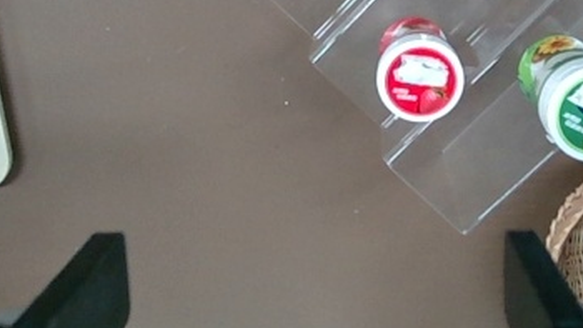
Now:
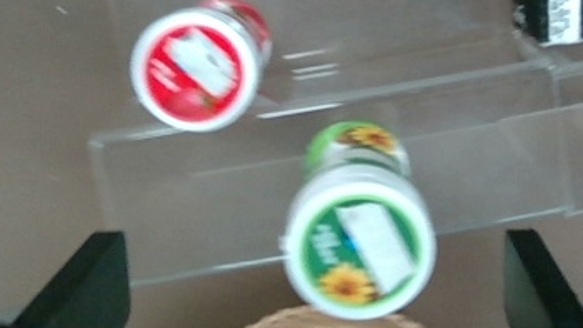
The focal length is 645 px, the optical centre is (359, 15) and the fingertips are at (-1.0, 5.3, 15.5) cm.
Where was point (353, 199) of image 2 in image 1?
[573, 87]
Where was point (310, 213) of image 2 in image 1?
[554, 112]
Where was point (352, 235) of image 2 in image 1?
out of view
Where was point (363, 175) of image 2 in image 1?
[568, 70]
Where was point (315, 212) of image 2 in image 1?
[556, 109]
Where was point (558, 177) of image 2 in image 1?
out of view
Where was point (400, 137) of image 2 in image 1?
[570, 33]
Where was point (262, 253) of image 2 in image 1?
[536, 159]
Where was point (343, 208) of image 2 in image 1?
[571, 96]
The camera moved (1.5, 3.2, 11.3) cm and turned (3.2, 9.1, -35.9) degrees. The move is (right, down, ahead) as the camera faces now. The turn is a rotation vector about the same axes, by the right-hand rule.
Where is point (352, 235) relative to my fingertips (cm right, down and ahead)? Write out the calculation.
In image 1: out of view, so can't triangulate
Depth by eye ≈ 23.7 cm
Right of the camera = (x - centre x) · depth / focal length = (352 - 359) · 23.7 / 645 = -0.3 cm
Down from the camera = (y - centre y) · depth / focal length = (235 - 15) · 23.7 / 645 = 8.1 cm
From the fingertips = (right, down, depth) - fingertips = (-0.3, 8.1, 23.7) - (-1.0, 5.3, 15.5) = (0.7, 2.8, 8.2) cm
Between the fingers? no
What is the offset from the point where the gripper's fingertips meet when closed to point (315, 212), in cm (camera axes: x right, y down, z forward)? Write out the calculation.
In image 1: (556, 109)
Lens distortion: small
Without the rotation = (556, 109) rotated by (-3.2, -9.1, 35.9) degrees = (356, 207)
Parallax in x = 356 - 315 = 41 px
Pixels from centre = 356 - 359 = -3 px
Depth = (focal length · move right - pixels from centre · move ahead) / parallax = (645 · 1.5 - (-3) · 11.3) / 41 = (967.5 - (-33.9)) / 41 = 1001.4 / 41 = 24.4 cm
Right of the camera = (x - centre x) · depth / focal length = (315 - 359) · 24.4 / 645 = -1.7 cm
Down from the camera = (y - centre y) · depth / focal length = (212 - 15) · 24.4 / 645 = 7.5 cm
From the fingertips = (right, down, depth) - fingertips = (-1.7, 7.5, 24.4) - (-1.0, 5.3, 15.5) = (-0.7, 2.2, 8.9) cm
Between the fingers? no
